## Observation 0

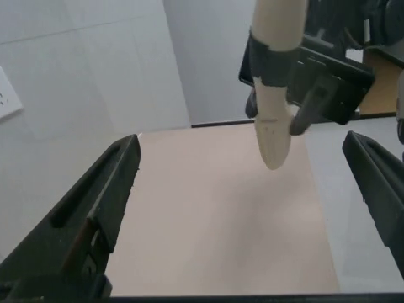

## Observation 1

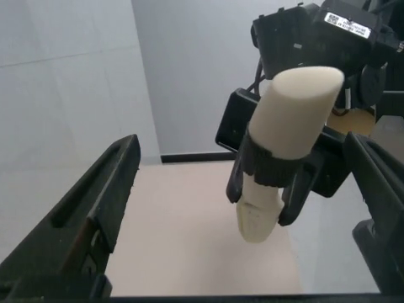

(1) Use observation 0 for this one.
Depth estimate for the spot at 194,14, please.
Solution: The distance from the camera to the spot at 194,14 comes out to 72.4 inches.
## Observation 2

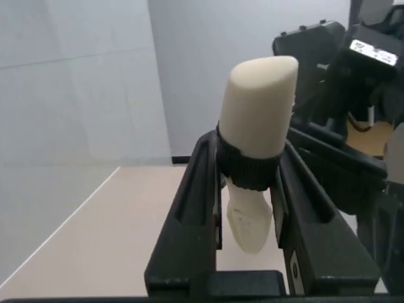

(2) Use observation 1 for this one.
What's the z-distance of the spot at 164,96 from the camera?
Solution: The camera sees the spot at 164,96 at a depth of 75.3 inches.
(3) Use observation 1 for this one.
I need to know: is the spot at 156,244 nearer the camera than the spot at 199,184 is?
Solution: yes
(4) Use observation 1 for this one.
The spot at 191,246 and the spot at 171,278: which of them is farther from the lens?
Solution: In terms of distance to the camera, between the spot at 191,246 and the spot at 171,278 the larger belongs to the spot at 191,246.
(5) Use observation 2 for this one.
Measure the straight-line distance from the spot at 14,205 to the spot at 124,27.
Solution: The direct distance between the spot at 14,205 and the spot at 124,27 works out to 29.8 inches.
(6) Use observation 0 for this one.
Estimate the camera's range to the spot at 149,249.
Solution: The estimated depth of the spot at 149,249 from the camera is 22.3 inches.
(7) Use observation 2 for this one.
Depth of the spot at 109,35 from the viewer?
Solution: Seen from the camera, the spot at 109,35 lies at a depth of 37.4 inches.
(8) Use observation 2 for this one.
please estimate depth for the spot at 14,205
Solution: The image puts the spot at 14,205 at a depth of 22.9 inches.
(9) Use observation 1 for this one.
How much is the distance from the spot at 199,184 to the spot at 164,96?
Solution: In the real scene, the spot at 199,184 and the spot at 164,96 are separated by 46.4 inches, point to point.
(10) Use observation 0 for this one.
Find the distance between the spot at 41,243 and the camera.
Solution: The distance between the lens and the spot at 41,243 is 2.9 inches.
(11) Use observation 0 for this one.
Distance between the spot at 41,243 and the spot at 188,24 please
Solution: distance from the spot at 41,243 to the spot at 188,24 is roughly 78.6 inches
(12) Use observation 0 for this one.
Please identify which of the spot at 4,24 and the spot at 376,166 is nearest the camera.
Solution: Comparing how far the spot at 4,24 and the spot at 376,166 are from the camera, the nearer is the spot at 376,166.
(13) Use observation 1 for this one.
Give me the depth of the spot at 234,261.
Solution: The distance between the lens and the spot at 234,261 is 22.6 inches.
